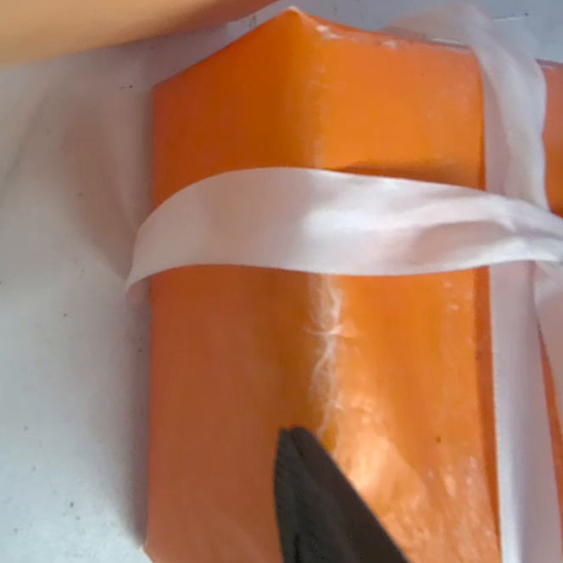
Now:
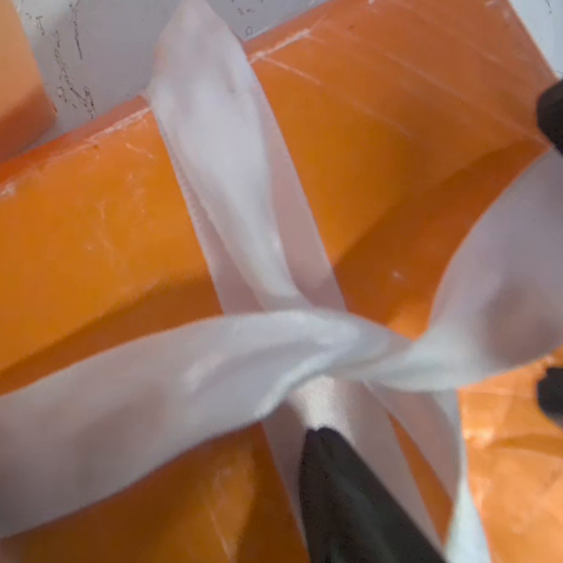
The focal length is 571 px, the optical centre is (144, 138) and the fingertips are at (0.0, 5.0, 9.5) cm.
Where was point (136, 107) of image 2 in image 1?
[458, 46]
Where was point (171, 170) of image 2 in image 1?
[483, 97]
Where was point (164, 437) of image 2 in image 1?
[488, 253]
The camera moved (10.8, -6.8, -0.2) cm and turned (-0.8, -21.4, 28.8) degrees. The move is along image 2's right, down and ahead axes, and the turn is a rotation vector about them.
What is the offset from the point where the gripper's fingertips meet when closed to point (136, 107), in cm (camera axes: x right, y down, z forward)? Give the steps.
Match in image 1: (458, 46)
Lens distortion: small
Corrected for the turn = (458, 46) rotated by (0.8, 21.4, -28.8) degrees = (688, -244)
Parallax in x = 688 − 136 = 552 px
Pixels from centre = 688 − 144 = 544 px
Depth = (focal length × move right − pixels from centre × move ahead) / parallax = (571 × 10.8 − 544 × (-0.2)) / 552 = (6166.8 − (-108.8)) / 552 = 6275.6 / 552 = 11.4 cm
Right of the camera = (x − centre x) × depth / focal length = (136 − 144) × 11.4 / 571 = -0.2 cm
Down from the camera = (y − centre y) × depth / focal length = (107 − 138) × 11.4 / 571 = -0.6 cm
From the fingertips = (right, down, depth) − fingertips = (-0.2, -0.6, 11.4) − (0.0, 5.0, 9.5) = (-0.2, -5.6, 1.9) cm
Is that point where the fingertips would close? no
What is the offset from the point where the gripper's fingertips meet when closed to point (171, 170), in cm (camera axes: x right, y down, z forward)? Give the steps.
Match in image 1: (483, 97)
Lens distortion: small
Corrected for the turn = (483, 97) rotated by (0.8, 21.4, -28.8) degrees = (766, -211)
Parallax in x = 766 − 171 = 595 px
Pixels from centre = 766 − 144 = 622 px
Depth = (focal length × move right − pixels from centre × move ahead) / parallax = (571 × 10.8 − 622 × (-0.2)) / 595 = (6166.8 − (-124.4)) / 595 = 6291.2 / 595 = 10.6 cm
Right of the camera = (x − centre x) × depth / focal length = (171 − 144) × 10.6 / 571 = 0.5 cm
Down from the camera = (y − centre y) × depth / focal length = (170 − 138) × 10.6 / 571 = 0.6 cm
From the fingertips = (right, down, depth) − fingertips = (0.5, 0.6, 10.6) − (0.0, 5.0, 9.5) = (0.5, -4.4, 1.1) cm
Is that point where the fingertips would close? no
